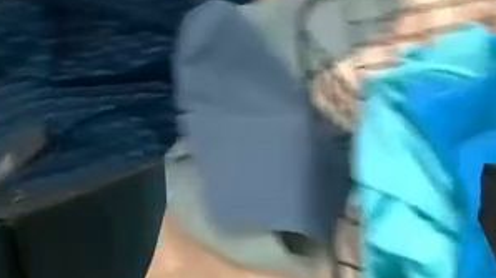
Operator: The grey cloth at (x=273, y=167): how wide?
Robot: 9.9 cm.
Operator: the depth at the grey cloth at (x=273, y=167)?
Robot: 38.4 cm.
